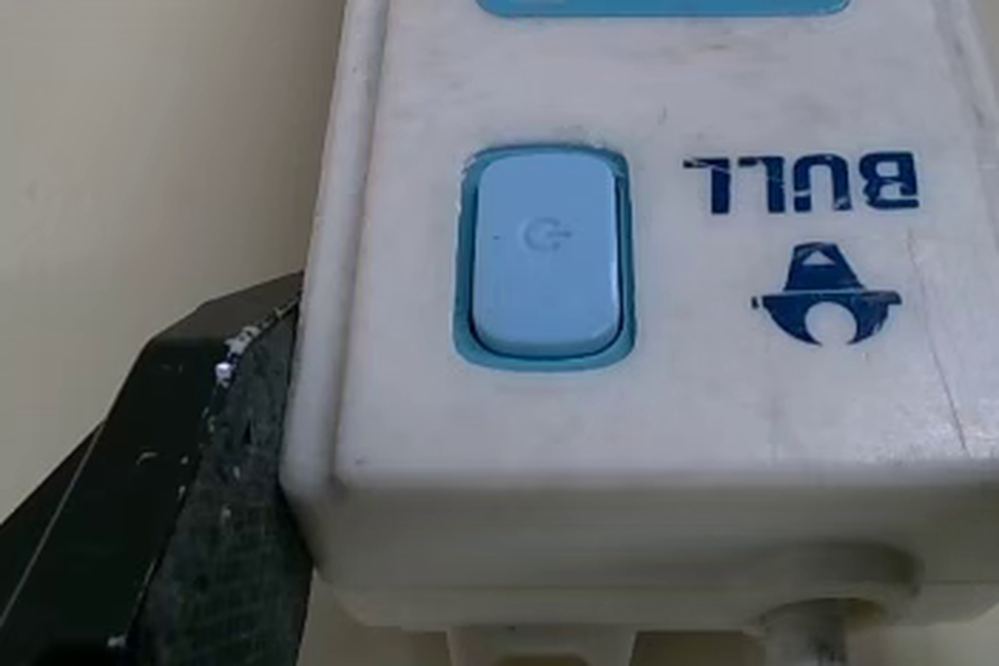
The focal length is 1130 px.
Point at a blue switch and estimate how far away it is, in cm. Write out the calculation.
Position in the image: (547, 254)
Endpoints: (459, 256), (630, 256)
Apparent size = 630 - 459 = 171 px
Real size ≈ 1.2 cm
Depth = focal length · real size / apparent size = 1130 · 1.2 / 171 = 7.9 cm
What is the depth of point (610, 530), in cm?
7.6
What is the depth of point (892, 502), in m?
0.074
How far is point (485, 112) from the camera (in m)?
0.089
